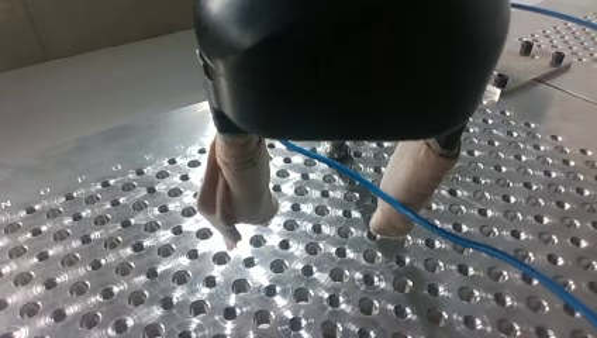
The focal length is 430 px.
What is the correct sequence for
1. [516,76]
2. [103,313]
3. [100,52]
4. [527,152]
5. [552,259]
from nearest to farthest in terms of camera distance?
[103,313] < [552,259] < [527,152] < [516,76] < [100,52]

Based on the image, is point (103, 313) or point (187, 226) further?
point (187, 226)

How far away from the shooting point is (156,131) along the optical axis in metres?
0.296

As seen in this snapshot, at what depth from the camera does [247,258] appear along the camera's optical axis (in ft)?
0.678

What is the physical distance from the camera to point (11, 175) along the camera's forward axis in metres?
0.259

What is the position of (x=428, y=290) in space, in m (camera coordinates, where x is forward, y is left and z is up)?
(0.191, -0.056, -0.048)

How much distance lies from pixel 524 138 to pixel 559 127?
0.033m

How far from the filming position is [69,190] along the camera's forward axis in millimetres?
247

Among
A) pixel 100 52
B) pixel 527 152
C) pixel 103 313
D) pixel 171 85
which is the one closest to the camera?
pixel 103 313

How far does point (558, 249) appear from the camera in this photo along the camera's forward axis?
209 millimetres

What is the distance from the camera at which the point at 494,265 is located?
201 millimetres

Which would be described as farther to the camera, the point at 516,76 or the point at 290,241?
the point at 516,76

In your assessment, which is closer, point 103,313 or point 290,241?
point 103,313

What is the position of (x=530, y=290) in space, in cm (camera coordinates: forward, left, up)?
(19.0, -10.0, -4.8)

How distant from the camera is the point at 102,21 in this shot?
2.155 m

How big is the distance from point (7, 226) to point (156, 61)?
2061mm

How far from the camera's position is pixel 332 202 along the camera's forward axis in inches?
9.36

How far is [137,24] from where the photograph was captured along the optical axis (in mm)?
2263

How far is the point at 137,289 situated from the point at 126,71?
6.765 feet

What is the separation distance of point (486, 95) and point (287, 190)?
0.190 m

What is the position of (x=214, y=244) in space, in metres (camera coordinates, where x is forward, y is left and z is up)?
(0.214, 0.044, -0.031)

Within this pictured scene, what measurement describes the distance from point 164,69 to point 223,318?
205.1 centimetres

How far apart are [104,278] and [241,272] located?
0.062 m
